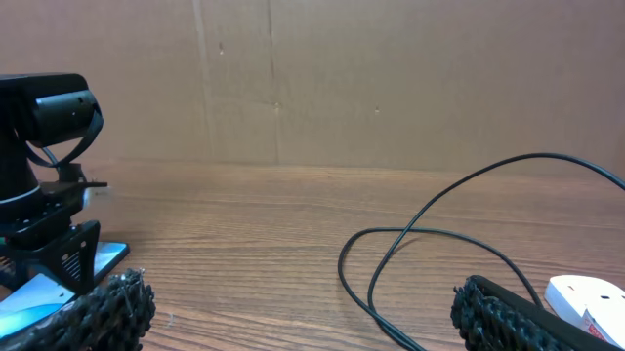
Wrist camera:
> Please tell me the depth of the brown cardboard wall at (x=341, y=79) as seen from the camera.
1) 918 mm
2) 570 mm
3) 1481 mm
2)
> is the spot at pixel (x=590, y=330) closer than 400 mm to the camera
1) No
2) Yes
2)
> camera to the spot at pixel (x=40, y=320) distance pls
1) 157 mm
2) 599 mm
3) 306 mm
3)
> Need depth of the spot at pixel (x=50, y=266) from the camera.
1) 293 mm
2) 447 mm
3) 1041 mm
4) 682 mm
1)
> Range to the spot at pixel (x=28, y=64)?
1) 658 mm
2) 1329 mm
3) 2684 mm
1)
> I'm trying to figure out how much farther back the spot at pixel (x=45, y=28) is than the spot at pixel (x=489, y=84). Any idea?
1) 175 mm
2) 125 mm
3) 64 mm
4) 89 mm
4)
